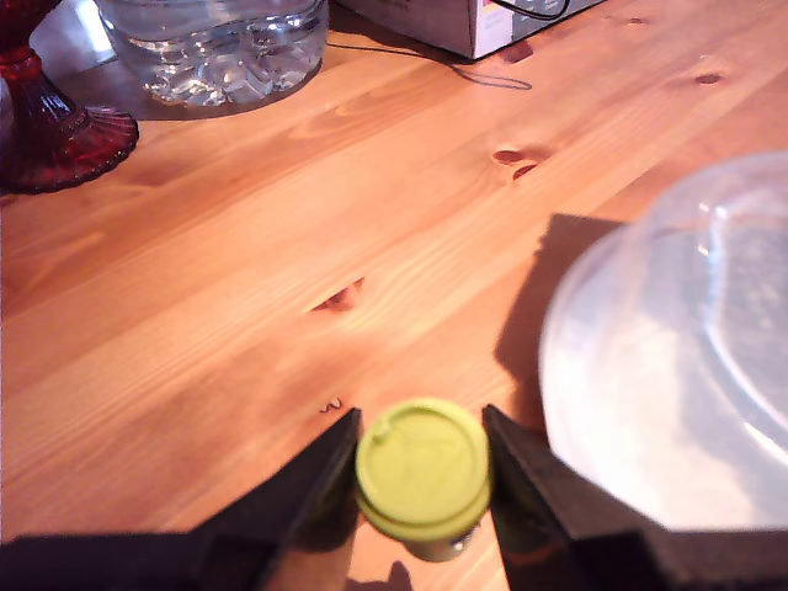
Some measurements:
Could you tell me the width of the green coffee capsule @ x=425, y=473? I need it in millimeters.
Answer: ~28 millimeters.
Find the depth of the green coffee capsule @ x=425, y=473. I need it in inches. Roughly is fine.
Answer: ~4 inches.
